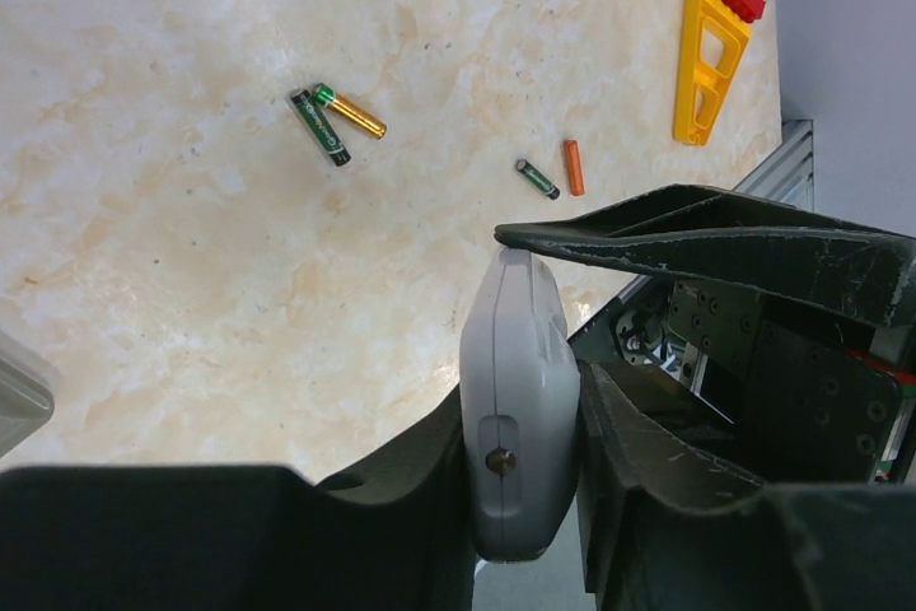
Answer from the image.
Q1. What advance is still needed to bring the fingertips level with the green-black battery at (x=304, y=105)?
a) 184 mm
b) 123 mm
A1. a

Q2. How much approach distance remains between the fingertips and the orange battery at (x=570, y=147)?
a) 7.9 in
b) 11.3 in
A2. b

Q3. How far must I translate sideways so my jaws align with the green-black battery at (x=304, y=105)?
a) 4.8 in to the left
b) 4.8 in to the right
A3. a

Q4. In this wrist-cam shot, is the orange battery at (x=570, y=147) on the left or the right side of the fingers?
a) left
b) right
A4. b

